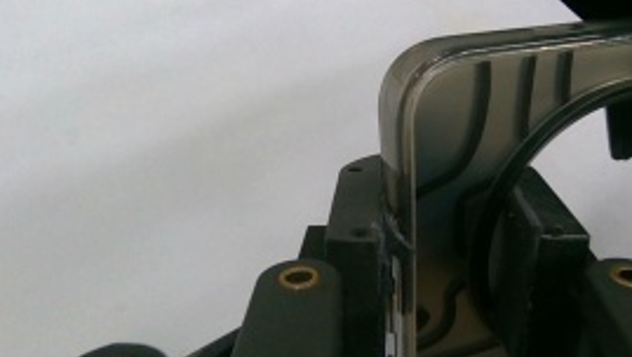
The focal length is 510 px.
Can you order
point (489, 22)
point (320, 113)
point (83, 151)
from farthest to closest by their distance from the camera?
point (489, 22) > point (320, 113) > point (83, 151)

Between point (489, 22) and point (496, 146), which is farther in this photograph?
point (489, 22)

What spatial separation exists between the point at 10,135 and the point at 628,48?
234 mm

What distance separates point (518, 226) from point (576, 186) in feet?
0.878

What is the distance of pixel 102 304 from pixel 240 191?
0.245 feet

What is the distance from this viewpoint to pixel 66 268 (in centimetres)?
20.6

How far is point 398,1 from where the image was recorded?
36.4cm

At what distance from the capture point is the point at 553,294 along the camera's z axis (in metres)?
0.075

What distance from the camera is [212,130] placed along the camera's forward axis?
25.9cm

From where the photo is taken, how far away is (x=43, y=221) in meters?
0.213

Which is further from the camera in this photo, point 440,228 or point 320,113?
point 320,113

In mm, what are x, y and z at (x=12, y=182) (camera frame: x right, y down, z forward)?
(-120, 2, 219)

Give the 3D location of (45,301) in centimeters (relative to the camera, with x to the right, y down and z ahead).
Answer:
(-9.7, 4.5, 19.7)

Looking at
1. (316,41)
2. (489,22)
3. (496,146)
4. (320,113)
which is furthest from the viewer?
(489,22)

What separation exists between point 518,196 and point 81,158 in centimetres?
20.1

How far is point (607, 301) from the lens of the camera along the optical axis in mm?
63

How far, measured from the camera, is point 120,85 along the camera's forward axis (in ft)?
0.850

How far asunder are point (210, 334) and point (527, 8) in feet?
1.195

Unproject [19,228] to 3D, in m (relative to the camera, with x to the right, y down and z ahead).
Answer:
(-0.112, 0.020, 0.209)

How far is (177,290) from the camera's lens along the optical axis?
0.694 ft

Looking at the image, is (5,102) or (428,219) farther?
(5,102)

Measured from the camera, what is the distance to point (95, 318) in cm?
19.8

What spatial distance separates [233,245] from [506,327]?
0.159 m
